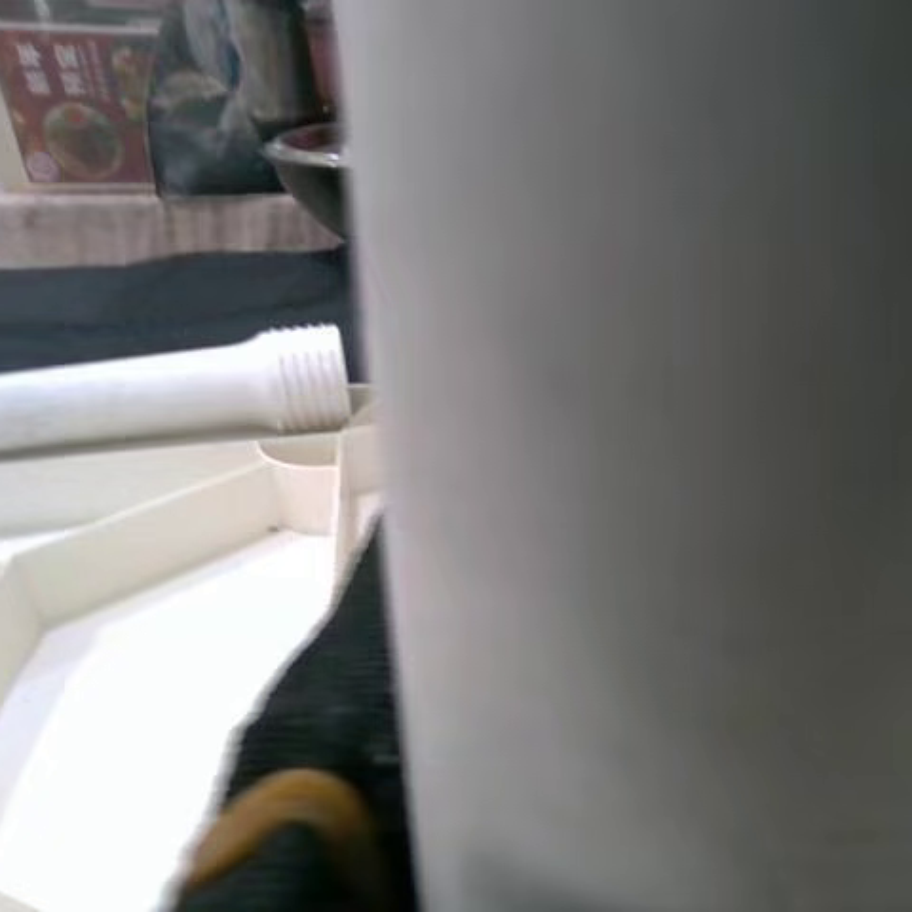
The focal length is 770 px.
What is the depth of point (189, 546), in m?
0.292
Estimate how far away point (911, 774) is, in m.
0.061
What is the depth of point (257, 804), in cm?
6.1
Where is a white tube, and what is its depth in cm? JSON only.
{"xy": [278, 380], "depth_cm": 33.6}
